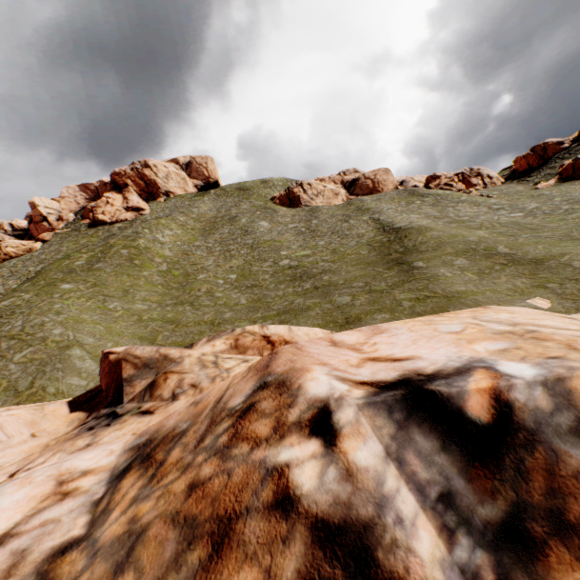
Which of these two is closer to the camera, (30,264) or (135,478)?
(135,478)

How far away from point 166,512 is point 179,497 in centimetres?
14

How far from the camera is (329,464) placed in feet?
7.89

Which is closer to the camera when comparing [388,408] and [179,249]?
[388,408]

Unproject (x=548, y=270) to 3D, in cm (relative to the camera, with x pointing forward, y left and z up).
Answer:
(1736, -1496, 117)

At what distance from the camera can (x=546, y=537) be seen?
7.26ft

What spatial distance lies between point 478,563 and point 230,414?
98.2 inches

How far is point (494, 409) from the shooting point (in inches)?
104

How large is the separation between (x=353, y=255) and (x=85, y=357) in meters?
22.6

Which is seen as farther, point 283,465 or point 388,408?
point 388,408

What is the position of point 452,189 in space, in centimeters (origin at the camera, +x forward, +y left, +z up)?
(4718, -2559, 1585)

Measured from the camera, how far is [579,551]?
2159 mm

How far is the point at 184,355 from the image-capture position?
1317 centimetres

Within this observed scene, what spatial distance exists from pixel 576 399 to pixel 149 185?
8369 cm

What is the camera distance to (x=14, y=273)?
49.1 metres

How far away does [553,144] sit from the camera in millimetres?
49556

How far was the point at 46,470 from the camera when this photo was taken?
4080 mm

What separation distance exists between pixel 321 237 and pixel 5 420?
3282 cm

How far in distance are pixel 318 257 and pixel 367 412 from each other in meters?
29.5

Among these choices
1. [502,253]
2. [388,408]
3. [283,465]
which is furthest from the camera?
[502,253]

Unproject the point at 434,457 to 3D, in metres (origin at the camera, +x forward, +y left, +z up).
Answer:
(2.51, -1.20, -1.39)

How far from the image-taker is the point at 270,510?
230 cm

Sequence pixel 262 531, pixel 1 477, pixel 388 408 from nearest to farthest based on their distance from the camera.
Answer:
pixel 262 531, pixel 388 408, pixel 1 477
